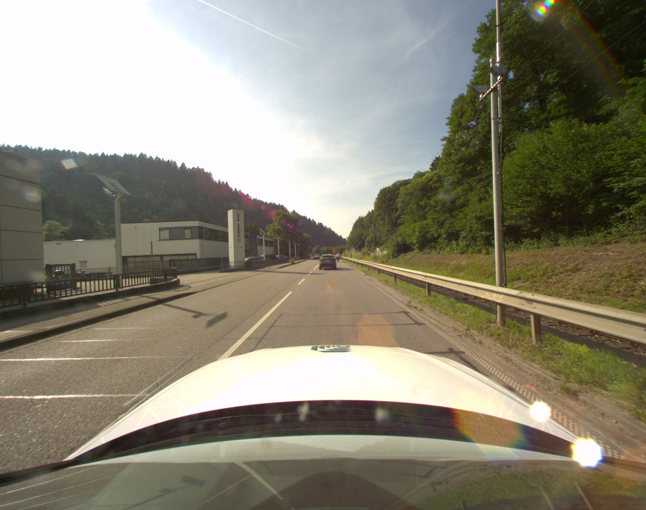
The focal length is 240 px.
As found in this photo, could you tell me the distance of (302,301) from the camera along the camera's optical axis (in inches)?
306

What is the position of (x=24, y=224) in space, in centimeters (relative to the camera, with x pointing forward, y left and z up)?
(1260, 1582, 151)

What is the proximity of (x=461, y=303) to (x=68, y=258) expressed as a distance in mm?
42807

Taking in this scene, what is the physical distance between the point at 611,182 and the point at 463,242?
13.7 metres

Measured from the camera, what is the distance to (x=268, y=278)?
1573 cm

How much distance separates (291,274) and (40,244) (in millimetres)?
14311

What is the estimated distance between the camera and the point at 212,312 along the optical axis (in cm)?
652

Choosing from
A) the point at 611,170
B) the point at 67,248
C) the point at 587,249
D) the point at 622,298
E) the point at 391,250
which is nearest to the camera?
the point at 622,298

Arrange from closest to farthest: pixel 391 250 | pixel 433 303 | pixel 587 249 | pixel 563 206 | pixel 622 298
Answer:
pixel 433 303 → pixel 622 298 → pixel 587 249 → pixel 563 206 → pixel 391 250

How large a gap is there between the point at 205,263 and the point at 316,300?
2764 centimetres

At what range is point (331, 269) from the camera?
2336 centimetres

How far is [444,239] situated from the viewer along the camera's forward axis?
97.7 feet

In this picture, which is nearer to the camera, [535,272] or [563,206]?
[535,272]

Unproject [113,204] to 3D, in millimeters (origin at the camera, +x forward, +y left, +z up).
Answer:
(10086, 8932, 2016)

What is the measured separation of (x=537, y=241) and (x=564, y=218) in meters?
2.29

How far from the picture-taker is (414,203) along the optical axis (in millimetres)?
44436

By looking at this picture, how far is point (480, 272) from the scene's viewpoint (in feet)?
58.9

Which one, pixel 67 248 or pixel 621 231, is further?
pixel 67 248

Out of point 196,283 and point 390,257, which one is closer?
point 196,283

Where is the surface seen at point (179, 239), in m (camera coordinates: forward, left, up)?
(29.89, 18.33, 1.74)

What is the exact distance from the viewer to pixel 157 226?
29.9 meters

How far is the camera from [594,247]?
490 inches

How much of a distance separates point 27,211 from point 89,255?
2206 cm
